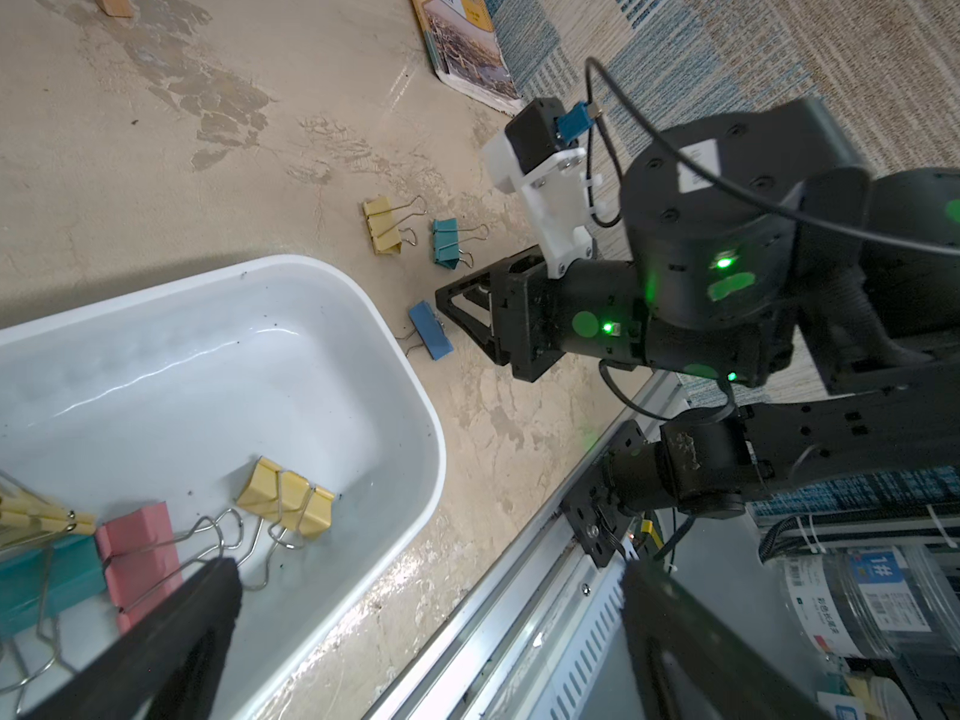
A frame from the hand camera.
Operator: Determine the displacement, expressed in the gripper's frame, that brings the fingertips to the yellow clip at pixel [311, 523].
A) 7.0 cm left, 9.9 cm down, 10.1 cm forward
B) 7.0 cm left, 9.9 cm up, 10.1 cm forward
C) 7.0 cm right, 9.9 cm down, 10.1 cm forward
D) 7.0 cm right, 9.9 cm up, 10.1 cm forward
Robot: A) 7.0 cm left, 9.9 cm down, 10.1 cm forward
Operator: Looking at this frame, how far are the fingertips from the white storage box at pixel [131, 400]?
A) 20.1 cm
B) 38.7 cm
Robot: A) 20.1 cm
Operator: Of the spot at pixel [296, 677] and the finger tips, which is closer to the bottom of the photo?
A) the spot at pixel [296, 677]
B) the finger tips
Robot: A) the spot at pixel [296, 677]
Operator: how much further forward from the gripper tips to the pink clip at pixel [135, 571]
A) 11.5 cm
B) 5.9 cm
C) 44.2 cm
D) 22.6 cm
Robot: B) 5.9 cm
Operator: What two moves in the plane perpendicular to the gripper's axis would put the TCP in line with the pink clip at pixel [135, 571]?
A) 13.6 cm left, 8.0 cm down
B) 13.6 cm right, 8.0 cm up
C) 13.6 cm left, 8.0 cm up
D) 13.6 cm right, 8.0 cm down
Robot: A) 13.6 cm left, 8.0 cm down
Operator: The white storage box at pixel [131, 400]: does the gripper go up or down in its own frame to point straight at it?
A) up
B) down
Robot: B) down
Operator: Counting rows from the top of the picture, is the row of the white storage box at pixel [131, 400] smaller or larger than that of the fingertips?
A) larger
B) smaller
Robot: B) smaller
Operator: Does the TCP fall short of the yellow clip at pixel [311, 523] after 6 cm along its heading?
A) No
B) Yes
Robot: B) Yes
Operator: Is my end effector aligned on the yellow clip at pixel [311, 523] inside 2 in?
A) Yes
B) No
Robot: B) No
